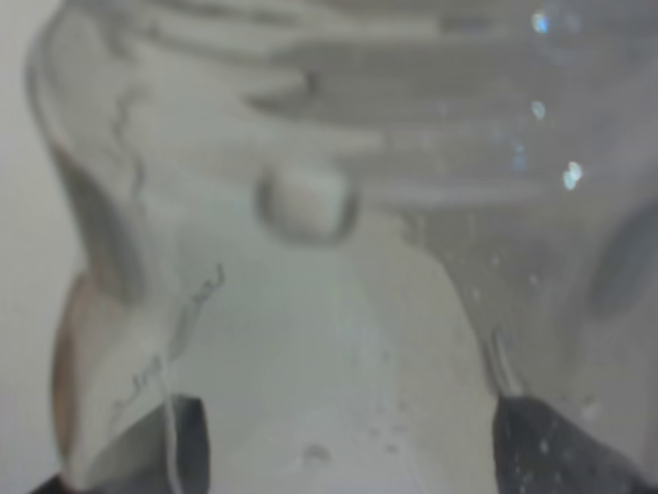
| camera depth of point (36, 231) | 28 cm |
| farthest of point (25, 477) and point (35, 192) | Point (35, 192) |
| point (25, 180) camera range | 29 cm |
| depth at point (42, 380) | 25 cm |
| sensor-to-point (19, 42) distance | 32 cm |
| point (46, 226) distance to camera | 28 cm |
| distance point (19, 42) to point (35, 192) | 9 cm |
